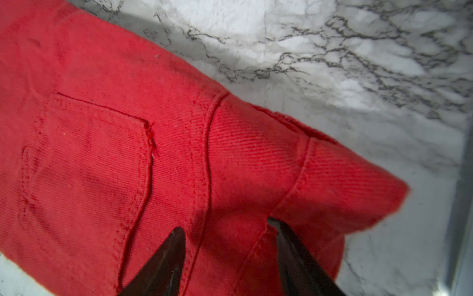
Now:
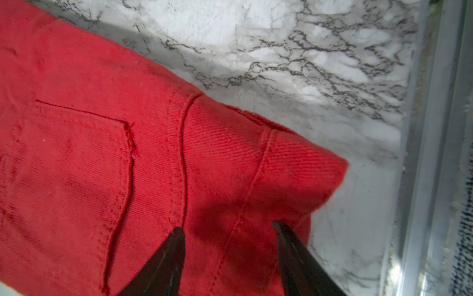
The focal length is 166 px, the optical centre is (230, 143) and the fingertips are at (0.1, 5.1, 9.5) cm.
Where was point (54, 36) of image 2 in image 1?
[74, 27]
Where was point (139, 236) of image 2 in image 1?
[156, 237]
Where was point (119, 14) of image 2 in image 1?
[140, 4]
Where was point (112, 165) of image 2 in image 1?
[131, 163]
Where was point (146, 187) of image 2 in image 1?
[166, 187]
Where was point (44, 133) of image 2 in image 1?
[64, 126]
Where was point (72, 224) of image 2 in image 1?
[90, 219]
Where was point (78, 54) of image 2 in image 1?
[98, 46]
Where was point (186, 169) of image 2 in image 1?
[211, 173]
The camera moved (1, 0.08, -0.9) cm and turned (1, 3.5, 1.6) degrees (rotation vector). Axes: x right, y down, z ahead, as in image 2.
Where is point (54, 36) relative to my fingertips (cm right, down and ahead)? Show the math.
Match in image 1: (74, 27)
Lens distortion: small
With the camera's turn undone = (74, 27) rotated by (-1, -3.5, -1.6) degrees = (52, 29)
Parallax in y = 29 - 36 = -7 px, too small to triangulate
Estimated depth ≈ 11.9 cm
Right of the camera ≈ -12.7 cm
Down from the camera ≈ -7.2 cm
Offset = (right, down, depth) - fingertips = (-12.7, -7.2, 11.9) - (0.1, 5.1, 9.5) = (-12.8, -12.3, 2.4) cm
If I closed now, would that point be between the fingertips? no
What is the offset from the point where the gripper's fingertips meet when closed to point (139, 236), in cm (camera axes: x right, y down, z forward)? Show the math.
Match in image 1: (156, 237)
Lens distortion: small
With the camera's turn undone = (156, 237) rotated by (-1, -3.5, -1.6) degrees = (145, 246)
Parallax in y = 246 - 236 = 10 px
Pixels from centre = 246 - 143 = 103 px
Depth = (focal length · move down - pixels from centre · move ahead) / parallax = (166 · 0.08 - 103 · (-0.9)) / 10 = (13.28 - (-92.7)) / 10 = 105.98 / 10 = 10.6 cm
Right of the camera ≈ -5.8 cm
Down from the camera ≈ 5.5 cm
Offset = (right, down, depth) - fingertips = (-5.8, 5.5, 10.6) - (0.1, 5.1, 9.5) = (-5.9, 0.4, 1.1) cm
If I closed now, would that point be between the fingertips? no
